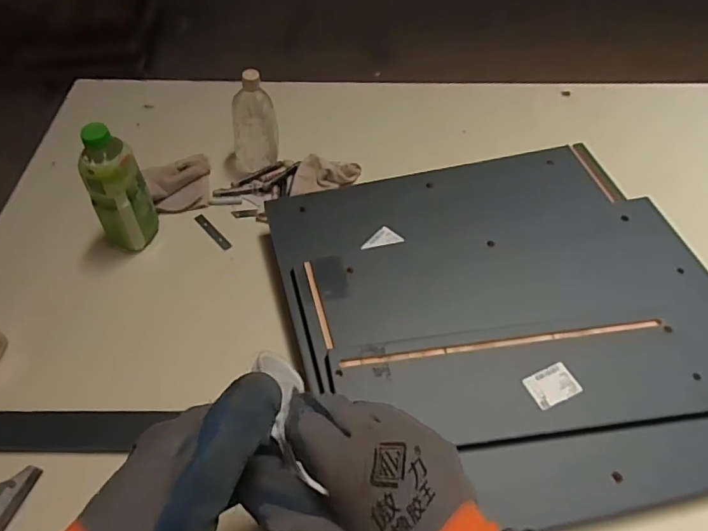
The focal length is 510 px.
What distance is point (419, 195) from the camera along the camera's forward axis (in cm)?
87.1

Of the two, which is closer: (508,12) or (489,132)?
(489,132)

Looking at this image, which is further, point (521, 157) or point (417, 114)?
point (417, 114)

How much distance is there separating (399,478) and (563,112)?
1.12 m

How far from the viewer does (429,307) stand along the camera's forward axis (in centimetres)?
73.0

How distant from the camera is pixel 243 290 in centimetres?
80.4

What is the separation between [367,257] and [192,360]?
304mm

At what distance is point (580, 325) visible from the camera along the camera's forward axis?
730 mm

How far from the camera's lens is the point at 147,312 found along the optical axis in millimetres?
769

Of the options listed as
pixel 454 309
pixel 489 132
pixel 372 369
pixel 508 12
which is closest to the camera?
pixel 372 369

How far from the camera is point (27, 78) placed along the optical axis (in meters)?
2.03

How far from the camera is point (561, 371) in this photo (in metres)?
0.68

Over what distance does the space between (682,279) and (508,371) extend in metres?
0.31

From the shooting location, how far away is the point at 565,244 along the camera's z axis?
31.99 inches

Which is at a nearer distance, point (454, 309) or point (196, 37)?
point (454, 309)

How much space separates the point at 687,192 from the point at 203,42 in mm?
2174

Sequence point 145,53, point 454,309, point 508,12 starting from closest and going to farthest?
point 454,309
point 145,53
point 508,12

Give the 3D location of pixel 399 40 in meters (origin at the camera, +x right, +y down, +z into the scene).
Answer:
(0.213, -1.103, 2.524)

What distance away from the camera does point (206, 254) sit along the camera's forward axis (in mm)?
846

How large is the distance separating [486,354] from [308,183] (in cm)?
45.3

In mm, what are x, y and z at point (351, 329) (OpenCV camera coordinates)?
(-7, 87, 700)

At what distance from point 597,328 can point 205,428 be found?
644 millimetres

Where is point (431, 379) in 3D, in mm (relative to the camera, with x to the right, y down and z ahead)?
(94, 143, 658)
